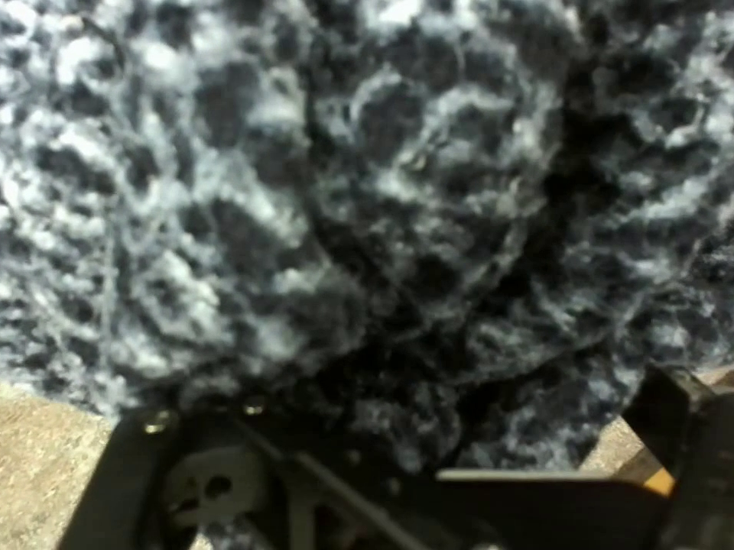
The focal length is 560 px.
<question>Taking depth into account, what's the distance between pixel (x=50, y=470) and pixel (x=129, y=490)? Report lengths in centimeters.</question>
<answer>129.3</answer>
<question>If you stretched a string from pixel (x=592, y=383) straight to pixel (x=639, y=500), how long would it be? Report lengths in centimeters.</question>
<answer>4.3</answer>
<question>What is the Euclidean distance between pixel (x=459, y=480) and pixel (x=605, y=309)? Report lengths in centimeters.</question>
<answer>4.0</answer>
